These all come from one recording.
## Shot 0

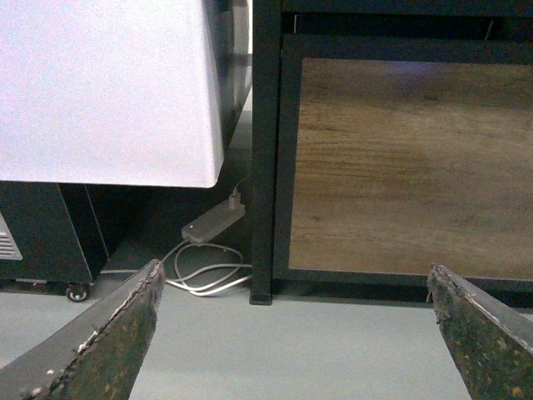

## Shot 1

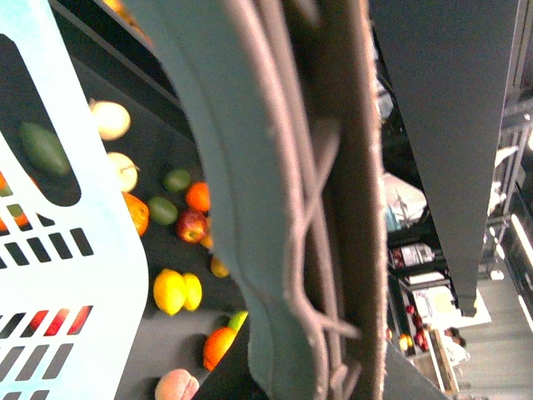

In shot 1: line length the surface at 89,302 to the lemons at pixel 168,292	16.5 inches
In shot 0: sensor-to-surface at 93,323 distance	2.7 inches
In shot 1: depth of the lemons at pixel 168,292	25.2 inches
